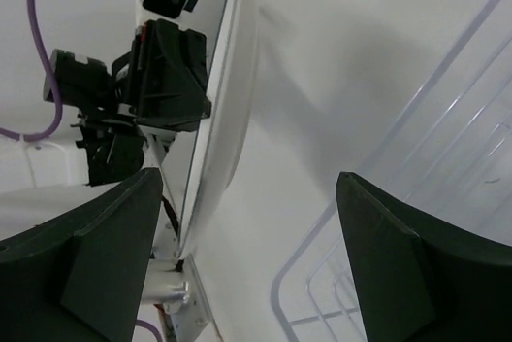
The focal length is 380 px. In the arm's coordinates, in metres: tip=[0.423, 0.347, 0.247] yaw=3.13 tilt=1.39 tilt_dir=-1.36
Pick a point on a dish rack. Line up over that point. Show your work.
Dish rack: pixel (466, 154)
Where the gripper would land: (488, 238)
Gap right in the picture ~ 0.000 m
Gap up in the picture ~ 0.069 m
Picture right, in the arm's axes = (cos(yaw), sin(yaw)) = (cos(3.13), sin(3.13)) = (-1.000, 0.012)
Picture up, in the arm's axes = (-sin(yaw), cos(yaw)) = (-0.012, -1.000)
Move = gap right * picture right + gap up * picture up = 0.000 * (-1.000, 0.012) + 0.069 * (-0.012, -1.000) = (-0.001, -0.069) m
Target = tip + move = (0.423, 0.347) + (-0.001, -0.069) = (0.422, 0.278) m
Distance to move = sqrt((-0.001)**2 + (-0.069)**2) = 0.069 m
Lined up before moving (within 0.02 m)? 0.069 >= 0.02, so no
